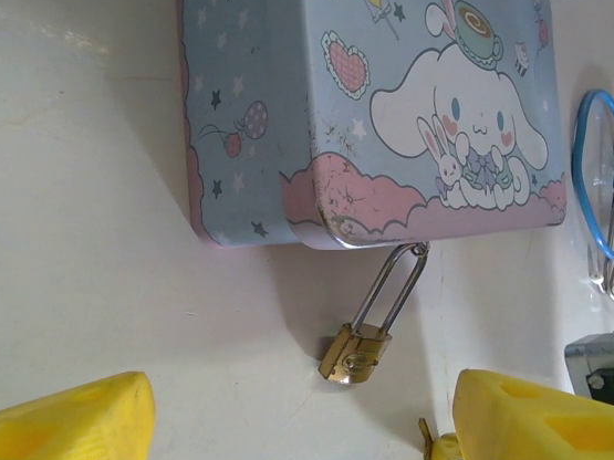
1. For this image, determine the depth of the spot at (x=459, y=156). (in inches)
I'd estimate 6.2 in.
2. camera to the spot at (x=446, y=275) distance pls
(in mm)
About 280 mm.
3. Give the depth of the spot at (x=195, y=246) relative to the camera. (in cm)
I'd say 16.6 cm.
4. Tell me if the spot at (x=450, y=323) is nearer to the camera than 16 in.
yes
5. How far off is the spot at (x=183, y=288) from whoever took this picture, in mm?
Around 162 mm.
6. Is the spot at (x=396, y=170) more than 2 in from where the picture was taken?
yes
